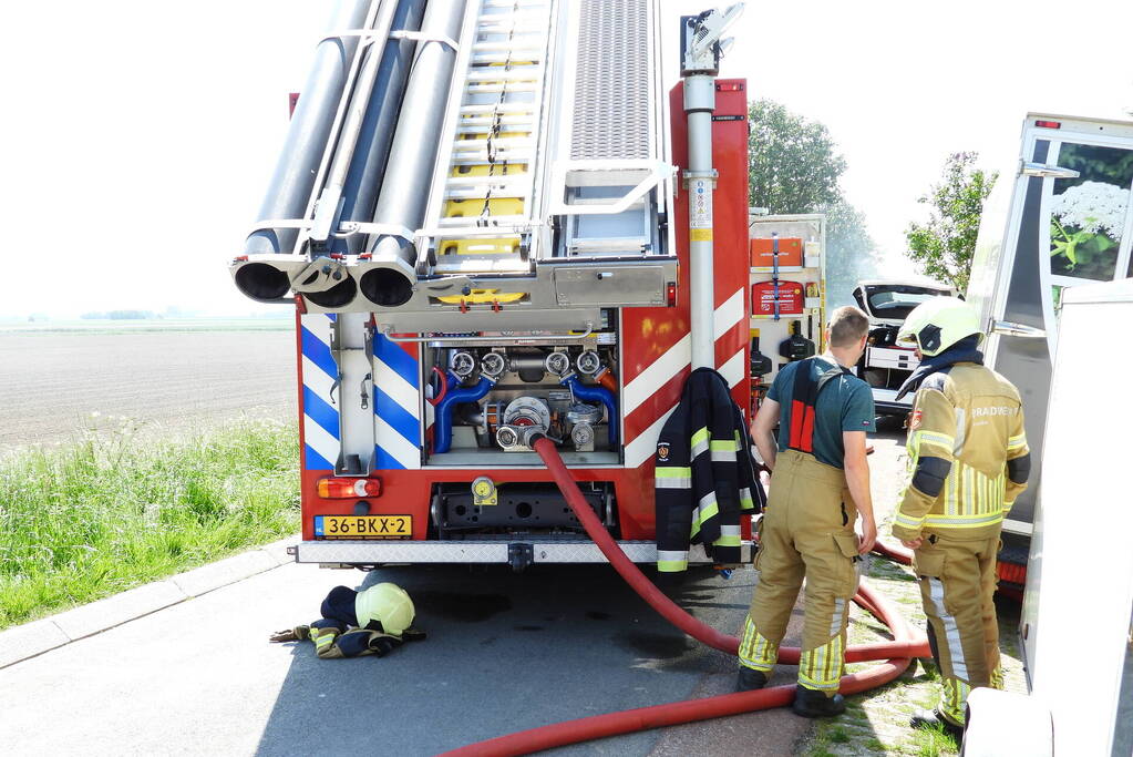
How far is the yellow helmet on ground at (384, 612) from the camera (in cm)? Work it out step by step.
Edges: (354, 608), (415, 608)
Real span: about 31.9 cm
Span in pixels = 415 - 354 = 61 px
Focal length: about 940 px
Depth = focal length * real span / span in pixels = 940 * 31.9 / 61 = 491.6 cm
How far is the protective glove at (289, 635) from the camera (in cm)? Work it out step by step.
Edges: (269, 639), (310, 631)
Real span: about 22.5 cm
Span in pixels = sqrt((310 - 269)^2 + (639 - 631)^2) = 42 px
Depth = focal length * real span / span in pixels = 940 * 22.5 / 42 = 503.6 cm
